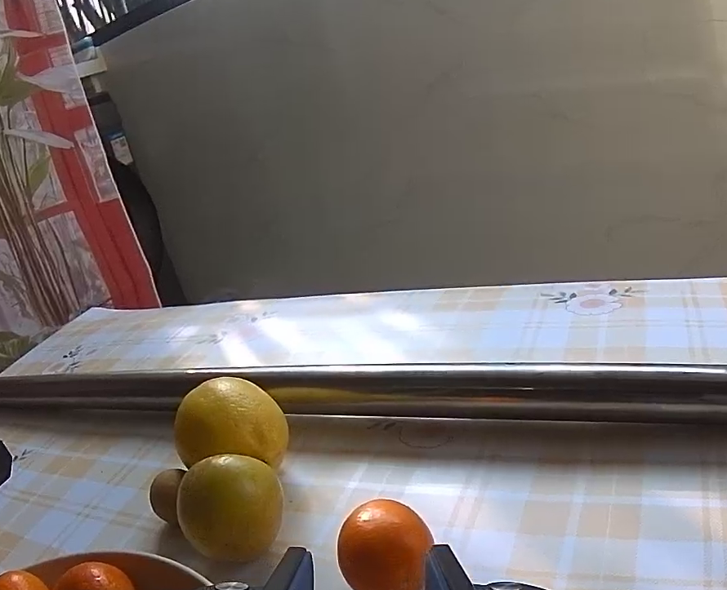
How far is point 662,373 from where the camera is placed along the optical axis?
254 mm

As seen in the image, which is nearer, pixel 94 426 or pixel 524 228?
pixel 94 426

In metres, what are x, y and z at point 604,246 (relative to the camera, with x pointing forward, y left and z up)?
(1.357, -0.559, 0.131)

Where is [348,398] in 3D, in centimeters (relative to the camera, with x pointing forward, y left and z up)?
(31.9, 0.8, -5.5)

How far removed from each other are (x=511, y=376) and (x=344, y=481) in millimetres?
95

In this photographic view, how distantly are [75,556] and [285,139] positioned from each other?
1.446m

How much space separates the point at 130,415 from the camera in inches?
15.98

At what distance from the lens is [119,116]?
1.733 metres

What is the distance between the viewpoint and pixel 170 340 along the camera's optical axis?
0.525m

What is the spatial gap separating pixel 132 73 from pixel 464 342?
163.4 cm

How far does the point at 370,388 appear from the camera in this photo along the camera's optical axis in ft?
1.031

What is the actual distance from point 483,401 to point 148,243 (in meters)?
1.600

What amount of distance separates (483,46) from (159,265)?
3.590ft

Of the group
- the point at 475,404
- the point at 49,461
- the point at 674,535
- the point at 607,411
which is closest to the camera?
the point at 674,535

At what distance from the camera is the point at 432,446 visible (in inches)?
11.47

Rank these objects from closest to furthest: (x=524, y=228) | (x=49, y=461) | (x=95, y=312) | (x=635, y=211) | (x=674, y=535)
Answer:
(x=674, y=535) → (x=49, y=461) → (x=95, y=312) → (x=635, y=211) → (x=524, y=228)

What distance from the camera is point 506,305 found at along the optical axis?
1.408 ft

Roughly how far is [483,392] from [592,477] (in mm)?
69

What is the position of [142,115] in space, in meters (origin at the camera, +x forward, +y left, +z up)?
(1.706, 0.652, 0.563)

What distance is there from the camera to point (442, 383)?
0.298 metres

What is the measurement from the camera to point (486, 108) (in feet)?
4.413

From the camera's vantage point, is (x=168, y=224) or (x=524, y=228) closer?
(x=524, y=228)

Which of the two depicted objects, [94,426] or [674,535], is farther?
[94,426]
